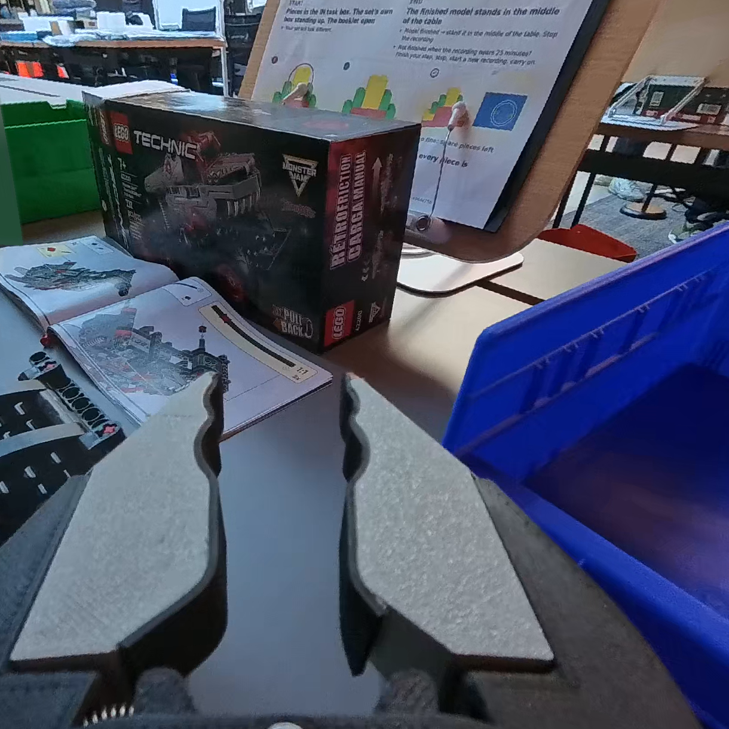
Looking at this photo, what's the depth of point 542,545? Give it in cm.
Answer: 8.3 cm.
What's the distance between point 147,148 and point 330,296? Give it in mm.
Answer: 212 mm.
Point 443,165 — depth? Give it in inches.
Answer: 16.2 in.
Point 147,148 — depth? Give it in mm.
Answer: 401 mm.
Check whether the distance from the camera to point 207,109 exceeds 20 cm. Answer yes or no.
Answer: Yes.
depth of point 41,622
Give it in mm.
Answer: 56 mm.
